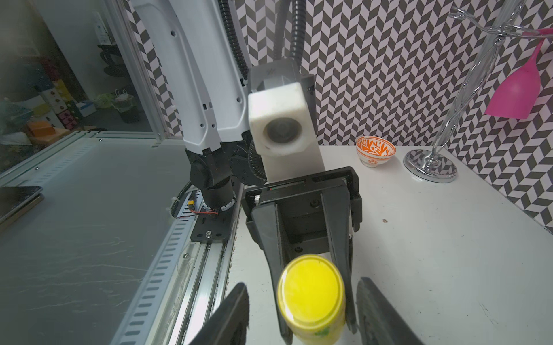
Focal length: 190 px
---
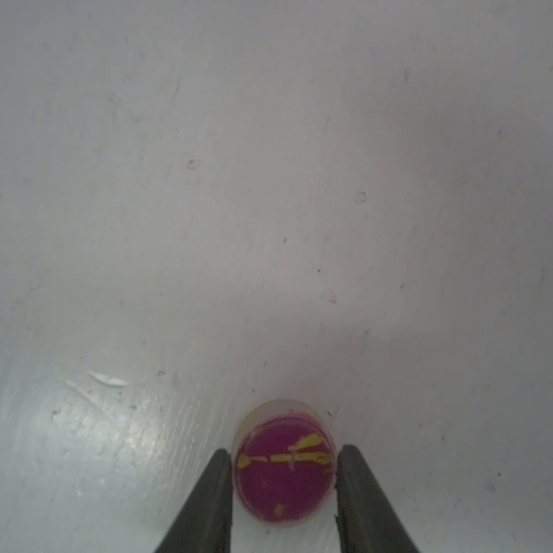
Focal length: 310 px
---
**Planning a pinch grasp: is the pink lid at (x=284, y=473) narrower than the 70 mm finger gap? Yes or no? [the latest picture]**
yes

